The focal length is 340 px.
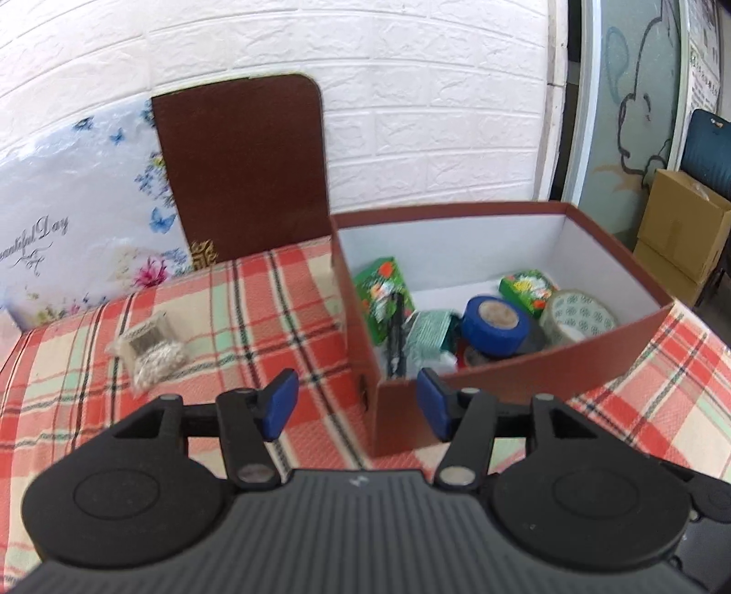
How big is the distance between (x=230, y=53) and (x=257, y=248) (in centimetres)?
27.8

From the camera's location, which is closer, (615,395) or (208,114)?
(615,395)

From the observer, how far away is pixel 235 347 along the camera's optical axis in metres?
0.328

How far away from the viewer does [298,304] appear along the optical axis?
373 mm

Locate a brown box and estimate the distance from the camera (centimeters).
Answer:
[526,389], 20.3 centimeters

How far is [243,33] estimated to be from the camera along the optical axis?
0.314 meters

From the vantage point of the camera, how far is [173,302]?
14.96 inches

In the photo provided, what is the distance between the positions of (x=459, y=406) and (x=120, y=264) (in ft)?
1.535

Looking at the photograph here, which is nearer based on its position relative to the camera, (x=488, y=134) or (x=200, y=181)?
(x=200, y=181)

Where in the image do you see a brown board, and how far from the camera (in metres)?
(242, 169), 0.401 metres

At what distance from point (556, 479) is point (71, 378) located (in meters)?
0.431

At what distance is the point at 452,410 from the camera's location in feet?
0.314

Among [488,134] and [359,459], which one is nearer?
[359,459]

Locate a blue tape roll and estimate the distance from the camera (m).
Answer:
[494, 325], 0.261 m

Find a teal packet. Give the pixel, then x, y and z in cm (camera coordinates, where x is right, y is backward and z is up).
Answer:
(427, 327), at (6.2, -28.9, -2.7)

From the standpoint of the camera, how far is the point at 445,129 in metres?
0.509

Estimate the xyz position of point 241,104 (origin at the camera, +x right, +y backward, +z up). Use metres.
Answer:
(-0.140, -0.354, 0.236)

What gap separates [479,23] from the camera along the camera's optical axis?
40.6 centimetres

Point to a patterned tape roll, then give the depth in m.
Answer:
(578,318), 0.321 m

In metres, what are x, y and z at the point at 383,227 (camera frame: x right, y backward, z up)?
(0.026, -0.316, 0.065)

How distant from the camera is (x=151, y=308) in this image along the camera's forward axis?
370 millimetres

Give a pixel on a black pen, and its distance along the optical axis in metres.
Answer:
(395,338), 0.296 metres

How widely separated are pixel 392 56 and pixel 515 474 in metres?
0.521
